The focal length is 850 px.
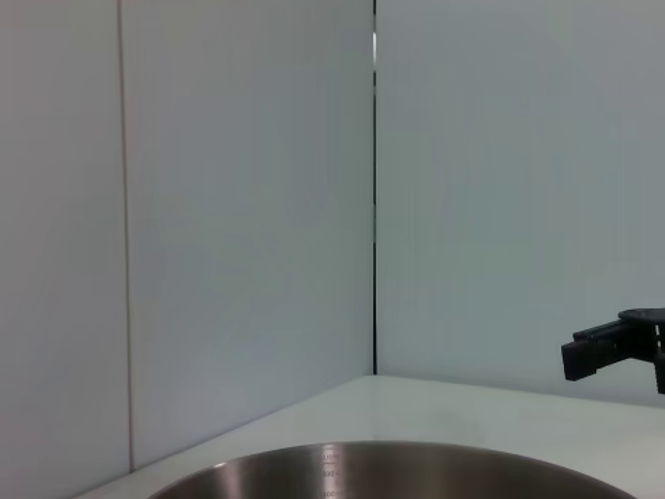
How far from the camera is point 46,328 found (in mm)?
594

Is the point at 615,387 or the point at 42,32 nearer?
the point at 42,32

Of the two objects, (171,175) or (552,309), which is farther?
(552,309)

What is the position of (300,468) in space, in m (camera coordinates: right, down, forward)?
(-0.016, 0.111, 0.430)

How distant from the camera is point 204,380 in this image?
0.744 metres

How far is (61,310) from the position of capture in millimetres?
604

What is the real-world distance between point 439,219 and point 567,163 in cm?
15.4

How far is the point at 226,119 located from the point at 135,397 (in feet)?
0.830

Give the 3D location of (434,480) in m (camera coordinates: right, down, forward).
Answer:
(0.051, 0.117, 0.433)

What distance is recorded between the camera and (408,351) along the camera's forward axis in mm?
992

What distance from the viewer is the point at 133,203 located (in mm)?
661

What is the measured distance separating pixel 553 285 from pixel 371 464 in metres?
0.511

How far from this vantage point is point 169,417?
706 millimetres

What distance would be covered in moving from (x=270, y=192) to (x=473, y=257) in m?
0.258

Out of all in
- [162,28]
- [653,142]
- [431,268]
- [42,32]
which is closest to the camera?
[42,32]

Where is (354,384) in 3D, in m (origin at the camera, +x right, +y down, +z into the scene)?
(0.024, 0.151, 0.946)

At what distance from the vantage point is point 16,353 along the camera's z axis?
1.879 feet

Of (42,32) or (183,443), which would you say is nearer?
(42,32)

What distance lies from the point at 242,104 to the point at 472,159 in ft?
0.944

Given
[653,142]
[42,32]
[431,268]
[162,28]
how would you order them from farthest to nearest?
1. [431,268]
2. [653,142]
3. [162,28]
4. [42,32]

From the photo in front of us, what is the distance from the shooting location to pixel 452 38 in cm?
93.8

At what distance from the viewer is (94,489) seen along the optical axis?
63.2 centimetres

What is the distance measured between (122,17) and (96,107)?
74mm
